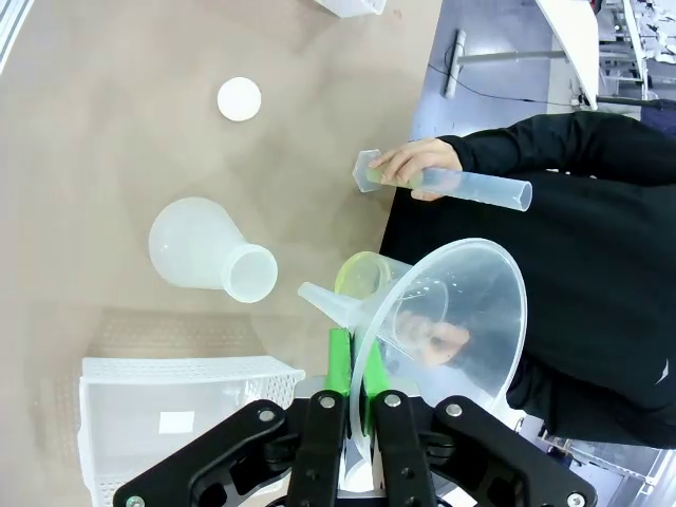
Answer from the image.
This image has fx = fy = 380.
estimated 3D distance, the surface at (79, 482) to the surface at (211, 184) - 0.444 m
the surface at (469, 377) or the surface at (26, 111) farther away - the surface at (26, 111)
the surface at (211, 184) distance from viewpoint - 0.429 m
closest between the surface at (523, 56) and the surface at (543, 465) - the surface at (543, 465)
